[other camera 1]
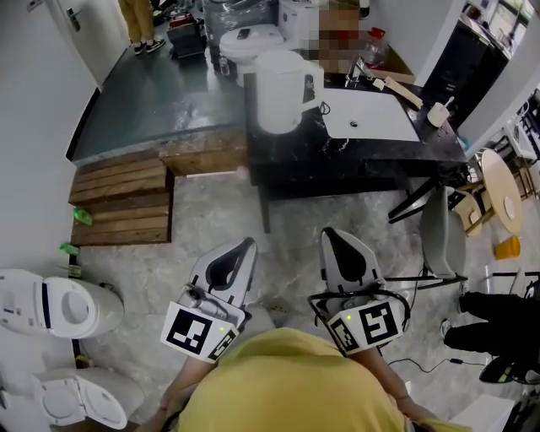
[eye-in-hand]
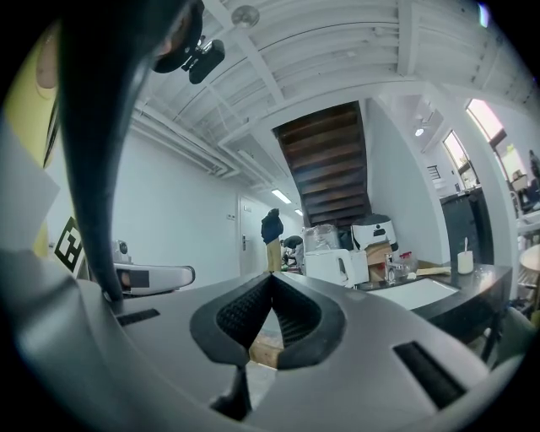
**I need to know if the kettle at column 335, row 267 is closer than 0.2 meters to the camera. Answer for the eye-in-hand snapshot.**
no

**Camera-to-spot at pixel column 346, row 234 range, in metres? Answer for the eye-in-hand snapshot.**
about 2.16 meters

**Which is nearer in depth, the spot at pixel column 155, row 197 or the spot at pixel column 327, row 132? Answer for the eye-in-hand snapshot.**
the spot at pixel column 155, row 197

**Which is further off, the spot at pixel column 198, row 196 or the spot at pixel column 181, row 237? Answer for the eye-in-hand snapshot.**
the spot at pixel column 198, row 196

